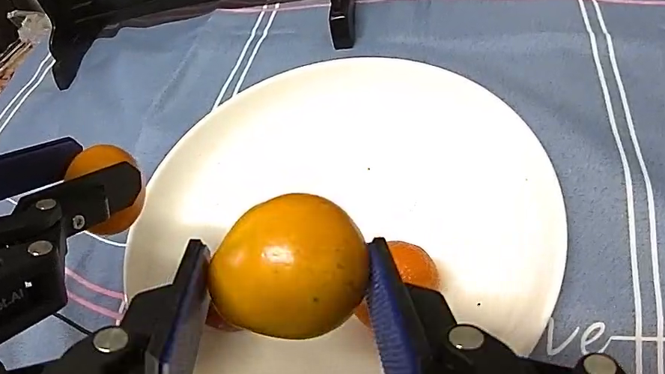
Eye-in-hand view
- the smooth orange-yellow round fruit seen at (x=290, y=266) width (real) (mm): 37
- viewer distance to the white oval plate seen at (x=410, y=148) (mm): 291
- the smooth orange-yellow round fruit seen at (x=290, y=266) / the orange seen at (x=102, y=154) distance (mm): 116
